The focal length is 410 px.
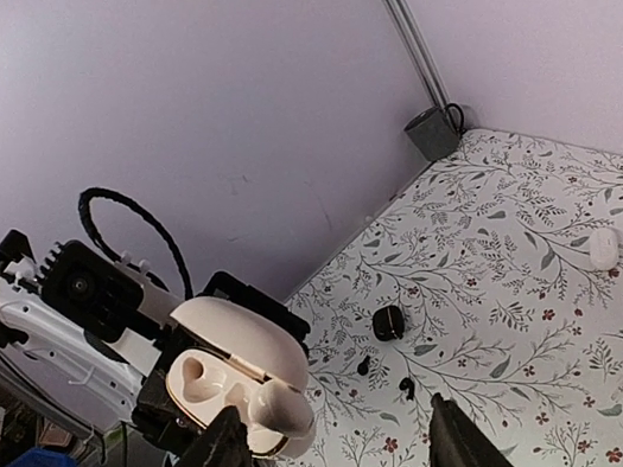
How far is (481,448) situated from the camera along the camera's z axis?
68mm

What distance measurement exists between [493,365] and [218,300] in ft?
1.370

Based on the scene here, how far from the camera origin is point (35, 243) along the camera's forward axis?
1.827ft

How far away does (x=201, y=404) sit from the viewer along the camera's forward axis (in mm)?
120

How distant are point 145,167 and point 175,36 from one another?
216 mm

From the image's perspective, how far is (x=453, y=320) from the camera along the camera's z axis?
51.2 centimetres

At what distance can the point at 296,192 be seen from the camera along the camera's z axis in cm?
75.5

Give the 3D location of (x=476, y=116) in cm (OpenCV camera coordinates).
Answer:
(34.7, -24.5, 78.0)

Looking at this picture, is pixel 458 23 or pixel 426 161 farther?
pixel 426 161

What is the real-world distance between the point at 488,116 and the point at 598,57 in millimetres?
312

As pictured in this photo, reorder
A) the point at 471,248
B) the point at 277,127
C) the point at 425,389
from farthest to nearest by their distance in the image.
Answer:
the point at 277,127, the point at 471,248, the point at 425,389

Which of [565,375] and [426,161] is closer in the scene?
[565,375]

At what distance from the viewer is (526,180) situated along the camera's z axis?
2.020 feet

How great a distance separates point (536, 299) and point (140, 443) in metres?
0.696

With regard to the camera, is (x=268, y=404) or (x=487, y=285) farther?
(x=487, y=285)

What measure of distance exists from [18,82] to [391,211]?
683 millimetres

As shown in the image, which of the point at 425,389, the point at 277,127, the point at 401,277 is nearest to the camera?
the point at 425,389

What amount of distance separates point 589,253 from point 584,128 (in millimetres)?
245

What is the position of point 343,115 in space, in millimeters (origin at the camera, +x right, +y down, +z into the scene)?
(60, -225, 750)

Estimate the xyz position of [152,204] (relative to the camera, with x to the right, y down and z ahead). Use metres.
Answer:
(-0.264, -0.046, 0.637)

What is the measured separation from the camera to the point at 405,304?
22.82 inches

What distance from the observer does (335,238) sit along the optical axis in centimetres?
83.0

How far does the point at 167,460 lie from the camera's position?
579 millimetres
